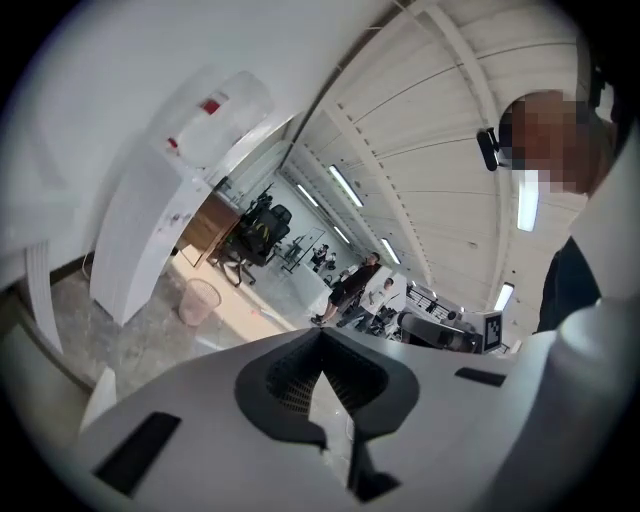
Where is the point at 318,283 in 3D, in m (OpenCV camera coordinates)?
(0.017, 0.650, 3.616)

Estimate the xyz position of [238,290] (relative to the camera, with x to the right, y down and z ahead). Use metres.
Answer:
(-0.968, 0.414, 1.706)

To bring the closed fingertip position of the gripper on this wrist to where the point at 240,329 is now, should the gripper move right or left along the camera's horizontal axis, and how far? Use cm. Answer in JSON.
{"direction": "left", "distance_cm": 70.9}

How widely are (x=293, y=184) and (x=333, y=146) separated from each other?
2.35 metres

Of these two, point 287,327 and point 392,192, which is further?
point 392,192

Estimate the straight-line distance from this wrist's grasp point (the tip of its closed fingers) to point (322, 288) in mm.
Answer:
3420

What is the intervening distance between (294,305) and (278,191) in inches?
149.76

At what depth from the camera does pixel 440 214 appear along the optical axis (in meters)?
2.16

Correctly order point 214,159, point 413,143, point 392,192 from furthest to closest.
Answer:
point 392,192 → point 413,143 → point 214,159

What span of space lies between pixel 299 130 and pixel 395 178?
2352 mm

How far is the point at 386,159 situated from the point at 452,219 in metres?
1.50

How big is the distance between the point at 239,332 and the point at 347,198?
432.8 cm

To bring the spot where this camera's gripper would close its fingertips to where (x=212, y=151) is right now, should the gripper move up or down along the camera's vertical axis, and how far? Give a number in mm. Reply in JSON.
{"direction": "up", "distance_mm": 508}

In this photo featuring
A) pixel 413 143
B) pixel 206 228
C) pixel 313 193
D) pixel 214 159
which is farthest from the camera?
pixel 313 193

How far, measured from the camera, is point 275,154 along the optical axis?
3414 millimetres

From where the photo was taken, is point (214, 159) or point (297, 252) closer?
point (214, 159)

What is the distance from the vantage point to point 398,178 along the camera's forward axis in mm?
2303

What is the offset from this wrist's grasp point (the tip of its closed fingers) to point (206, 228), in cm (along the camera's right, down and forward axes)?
(-108.0, -32.6, 114.7)

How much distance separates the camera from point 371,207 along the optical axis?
3824 mm

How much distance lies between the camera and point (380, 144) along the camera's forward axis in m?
1.97

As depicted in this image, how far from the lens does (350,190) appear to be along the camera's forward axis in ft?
10.60

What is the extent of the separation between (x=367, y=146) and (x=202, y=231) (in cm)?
273.1

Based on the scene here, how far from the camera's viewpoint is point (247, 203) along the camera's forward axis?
4.74 m

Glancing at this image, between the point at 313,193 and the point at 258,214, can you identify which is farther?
the point at 313,193

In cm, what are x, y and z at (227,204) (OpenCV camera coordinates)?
(-85.8, -49.8, 127.6)

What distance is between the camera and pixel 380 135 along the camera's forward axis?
71.73 inches

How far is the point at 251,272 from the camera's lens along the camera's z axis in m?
2.56
